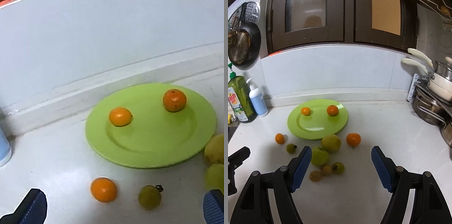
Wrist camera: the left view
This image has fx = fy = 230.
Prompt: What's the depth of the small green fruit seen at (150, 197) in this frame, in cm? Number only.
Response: 26

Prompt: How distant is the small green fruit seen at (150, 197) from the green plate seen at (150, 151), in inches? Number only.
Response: 4

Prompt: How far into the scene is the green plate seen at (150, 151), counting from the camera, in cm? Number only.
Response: 34

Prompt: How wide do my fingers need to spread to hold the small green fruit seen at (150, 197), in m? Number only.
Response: 0.03

